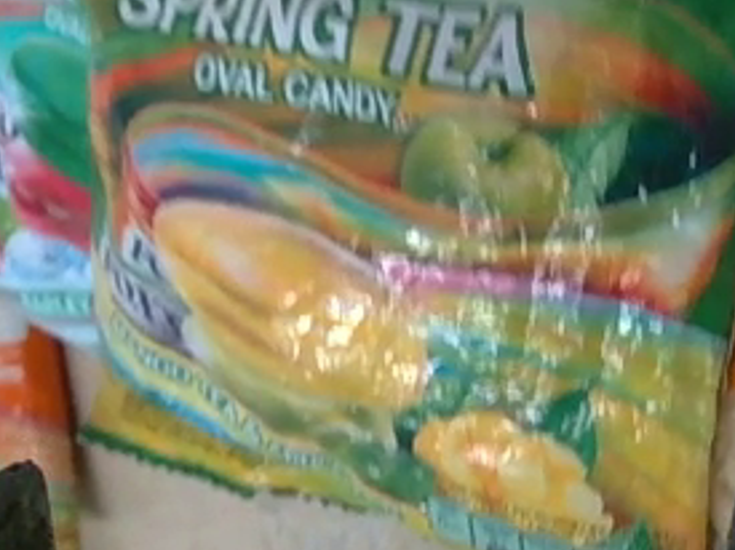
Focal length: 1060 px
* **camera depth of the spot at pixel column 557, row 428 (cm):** 15.3
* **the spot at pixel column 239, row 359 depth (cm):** 18.2
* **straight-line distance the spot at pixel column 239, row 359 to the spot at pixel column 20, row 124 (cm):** 9.0
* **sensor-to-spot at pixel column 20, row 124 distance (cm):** 23.4
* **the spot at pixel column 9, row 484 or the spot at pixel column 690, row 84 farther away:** spot at pixel column 690, row 84
